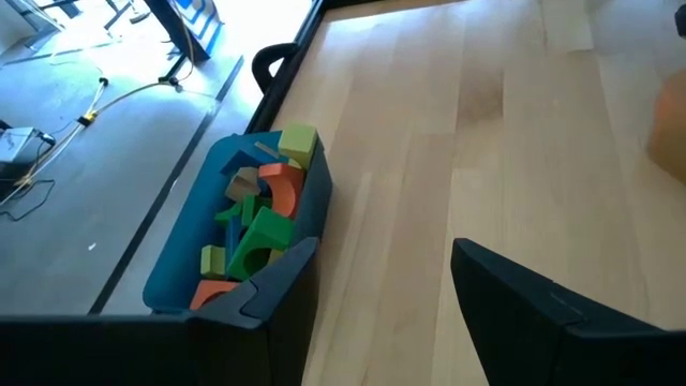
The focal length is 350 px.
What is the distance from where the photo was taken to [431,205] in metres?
0.331

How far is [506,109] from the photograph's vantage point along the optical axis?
370 millimetres

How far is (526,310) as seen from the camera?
0.067m

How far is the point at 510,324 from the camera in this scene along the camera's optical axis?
2.85 inches

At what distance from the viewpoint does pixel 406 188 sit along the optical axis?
1.151ft

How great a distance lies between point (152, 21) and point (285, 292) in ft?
13.833

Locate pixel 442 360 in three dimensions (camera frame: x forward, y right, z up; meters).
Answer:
(0.255, 0.071, -0.121)

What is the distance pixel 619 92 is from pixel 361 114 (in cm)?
26.8

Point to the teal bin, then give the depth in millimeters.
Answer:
[188,272], 323 millimeters

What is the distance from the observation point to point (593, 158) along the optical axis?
0.310 meters

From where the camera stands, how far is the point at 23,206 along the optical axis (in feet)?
7.282

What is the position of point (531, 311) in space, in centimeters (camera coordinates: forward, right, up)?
(6.5, 3.5, -2.2)

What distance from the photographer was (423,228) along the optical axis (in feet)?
1.048

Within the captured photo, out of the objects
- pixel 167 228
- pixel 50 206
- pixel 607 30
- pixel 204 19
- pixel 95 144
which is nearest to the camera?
pixel 607 30

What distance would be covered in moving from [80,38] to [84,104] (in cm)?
126.7

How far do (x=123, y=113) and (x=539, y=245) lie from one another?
9.723ft

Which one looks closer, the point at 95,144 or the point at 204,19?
the point at 95,144

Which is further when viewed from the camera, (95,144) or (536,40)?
(95,144)
